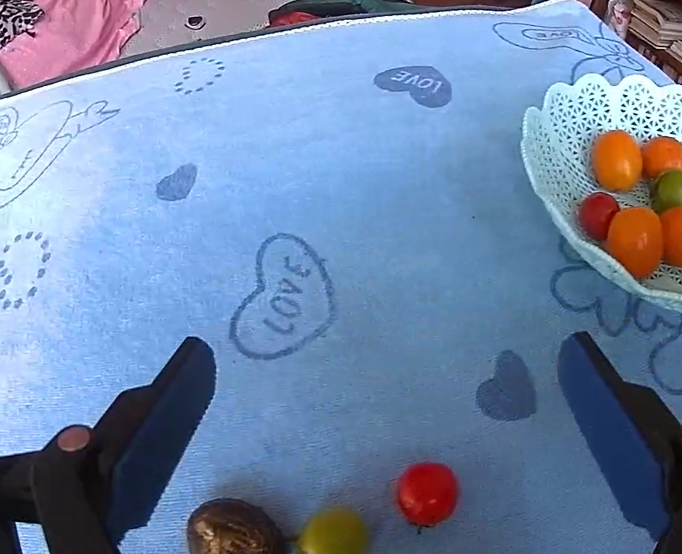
Say the depth of pixel <489, 153>. (in inches) 12.4
What's the range from the camera to pixel <318, 213> in inches? 11.5
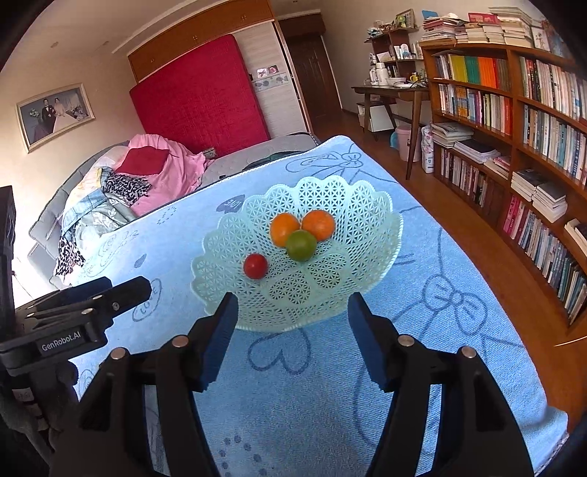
Say the depth of pixel <192, 72>. (in inches) 87.0
What's the range from the camera to pixel <329, 217> in inches? 10.1
